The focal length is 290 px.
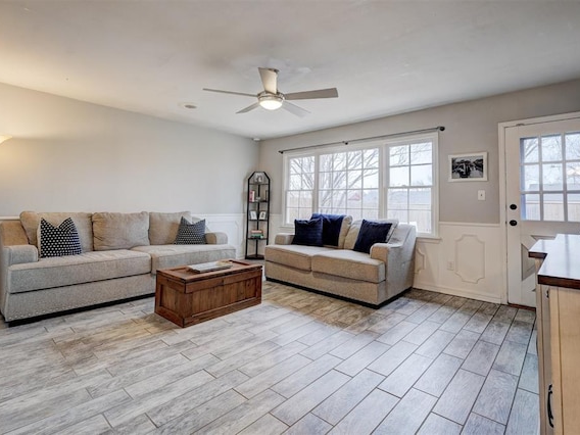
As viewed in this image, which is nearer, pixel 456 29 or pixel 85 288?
pixel 456 29

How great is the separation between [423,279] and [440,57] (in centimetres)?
264

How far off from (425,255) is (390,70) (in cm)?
235

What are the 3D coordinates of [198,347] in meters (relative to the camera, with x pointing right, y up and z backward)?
(-0.70, -0.99, -2.23)

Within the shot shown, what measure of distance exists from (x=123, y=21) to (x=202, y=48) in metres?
0.60

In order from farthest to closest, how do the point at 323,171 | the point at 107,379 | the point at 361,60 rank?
1. the point at 323,171
2. the point at 361,60
3. the point at 107,379

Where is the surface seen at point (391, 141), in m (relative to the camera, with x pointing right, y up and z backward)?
(1.46, 1.10, -4.23)

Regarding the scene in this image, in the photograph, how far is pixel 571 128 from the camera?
2.99m

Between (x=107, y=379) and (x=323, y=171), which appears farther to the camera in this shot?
(x=323, y=171)

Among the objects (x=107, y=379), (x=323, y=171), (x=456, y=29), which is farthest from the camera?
(x=323, y=171)

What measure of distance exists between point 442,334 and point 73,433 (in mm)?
2622

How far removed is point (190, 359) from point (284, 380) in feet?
2.28

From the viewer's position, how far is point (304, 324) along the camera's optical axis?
2723 mm

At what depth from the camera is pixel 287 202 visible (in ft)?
18.7

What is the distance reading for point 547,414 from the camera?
1.14 meters

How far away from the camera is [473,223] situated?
140 inches

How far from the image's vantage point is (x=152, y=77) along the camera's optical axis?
10.2 ft

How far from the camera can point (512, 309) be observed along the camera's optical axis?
10.4 ft

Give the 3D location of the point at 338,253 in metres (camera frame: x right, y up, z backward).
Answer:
(0.59, -0.45, -3.60)

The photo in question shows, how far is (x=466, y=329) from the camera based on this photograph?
2663 mm

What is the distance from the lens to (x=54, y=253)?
3011 millimetres

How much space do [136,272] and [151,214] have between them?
1201 mm

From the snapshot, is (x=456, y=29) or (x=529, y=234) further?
(x=529, y=234)
